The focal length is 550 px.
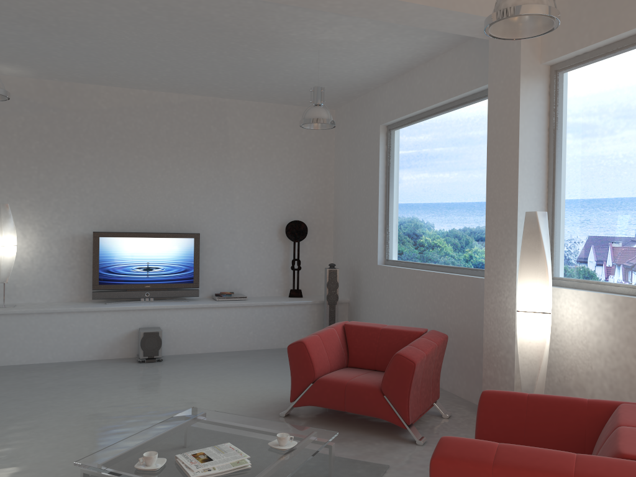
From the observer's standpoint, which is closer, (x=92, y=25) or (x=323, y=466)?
(x=323, y=466)

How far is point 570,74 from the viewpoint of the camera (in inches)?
172

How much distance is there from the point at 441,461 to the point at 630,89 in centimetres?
300

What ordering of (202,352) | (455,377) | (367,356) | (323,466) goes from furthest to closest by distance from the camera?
(202,352), (455,377), (367,356), (323,466)

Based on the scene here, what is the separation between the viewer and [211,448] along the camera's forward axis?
322 cm

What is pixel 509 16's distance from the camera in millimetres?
2780

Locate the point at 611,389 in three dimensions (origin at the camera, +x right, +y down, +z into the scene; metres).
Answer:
(2.04, 1.05, 3.83)

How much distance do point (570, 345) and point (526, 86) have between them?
2071 mm

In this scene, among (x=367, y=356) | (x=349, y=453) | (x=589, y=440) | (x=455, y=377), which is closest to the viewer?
(x=589, y=440)

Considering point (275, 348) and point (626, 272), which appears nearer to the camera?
point (626, 272)

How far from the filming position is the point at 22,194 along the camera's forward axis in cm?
696

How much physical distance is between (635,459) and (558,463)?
0.30m

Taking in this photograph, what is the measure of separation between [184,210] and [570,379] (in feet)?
17.6

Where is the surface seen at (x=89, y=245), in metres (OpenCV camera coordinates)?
(-3.01, 0.09, 7.26)

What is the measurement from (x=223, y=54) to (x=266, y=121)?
2198mm

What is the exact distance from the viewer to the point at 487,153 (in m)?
4.79

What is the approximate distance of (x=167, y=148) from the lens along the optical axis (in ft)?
24.9

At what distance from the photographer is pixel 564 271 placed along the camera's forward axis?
4.39 m

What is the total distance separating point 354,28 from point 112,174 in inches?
156

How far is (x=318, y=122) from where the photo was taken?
5.54 meters

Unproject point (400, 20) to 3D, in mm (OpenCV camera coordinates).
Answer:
(655, -1737, 4381)

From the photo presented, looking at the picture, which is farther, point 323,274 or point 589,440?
point 323,274

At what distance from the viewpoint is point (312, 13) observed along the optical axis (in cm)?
477
